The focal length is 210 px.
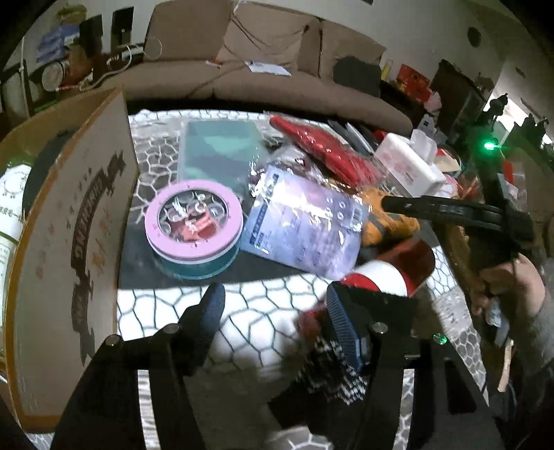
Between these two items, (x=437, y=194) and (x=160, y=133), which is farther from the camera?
(x=437, y=194)

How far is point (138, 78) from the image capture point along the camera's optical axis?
2.112 feet

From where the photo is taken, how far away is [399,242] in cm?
32.4

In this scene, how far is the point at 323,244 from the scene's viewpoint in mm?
254

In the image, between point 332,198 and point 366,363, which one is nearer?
point 366,363

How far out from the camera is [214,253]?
192 millimetres

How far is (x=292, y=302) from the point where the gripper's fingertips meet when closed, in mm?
105

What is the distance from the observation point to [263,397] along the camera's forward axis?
0.517 feet

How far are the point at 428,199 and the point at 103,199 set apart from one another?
0.30 metres

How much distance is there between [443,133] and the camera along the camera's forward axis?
1.54 m

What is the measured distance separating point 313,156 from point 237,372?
31.3cm

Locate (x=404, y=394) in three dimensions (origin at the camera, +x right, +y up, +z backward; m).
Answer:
(0.160, -0.203, -0.171)

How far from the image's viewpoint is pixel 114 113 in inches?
6.22

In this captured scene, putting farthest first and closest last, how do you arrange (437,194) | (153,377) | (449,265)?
1. (437,194)
2. (449,265)
3. (153,377)

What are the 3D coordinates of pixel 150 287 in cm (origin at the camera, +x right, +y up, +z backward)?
(-13.5, -5.9, -19.5)

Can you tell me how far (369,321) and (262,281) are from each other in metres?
0.17

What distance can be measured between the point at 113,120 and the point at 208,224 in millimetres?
167

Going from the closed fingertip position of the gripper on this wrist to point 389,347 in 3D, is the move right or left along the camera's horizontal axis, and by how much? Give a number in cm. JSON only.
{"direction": "right", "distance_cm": 4.1}

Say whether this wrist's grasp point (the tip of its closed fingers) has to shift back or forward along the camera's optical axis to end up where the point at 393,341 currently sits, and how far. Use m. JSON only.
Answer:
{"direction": "back", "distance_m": 0.068}

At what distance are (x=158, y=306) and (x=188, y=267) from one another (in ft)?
0.18

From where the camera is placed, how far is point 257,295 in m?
0.22

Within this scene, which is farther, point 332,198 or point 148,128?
point 148,128

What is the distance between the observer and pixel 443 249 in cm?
35.3

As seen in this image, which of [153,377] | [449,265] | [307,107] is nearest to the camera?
[153,377]

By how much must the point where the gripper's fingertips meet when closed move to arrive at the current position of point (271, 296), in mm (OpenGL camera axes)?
(-5, -35, -94)

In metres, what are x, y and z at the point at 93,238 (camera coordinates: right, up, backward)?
(-0.159, -0.005, -0.135)

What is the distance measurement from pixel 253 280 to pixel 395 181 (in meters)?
0.40
